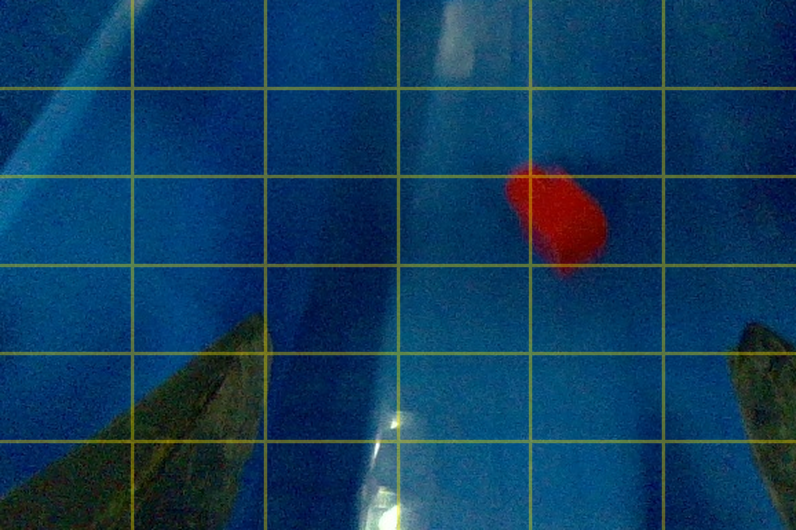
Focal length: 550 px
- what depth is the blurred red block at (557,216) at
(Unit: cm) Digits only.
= 28.8
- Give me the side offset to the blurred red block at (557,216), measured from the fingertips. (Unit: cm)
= right by 4.4
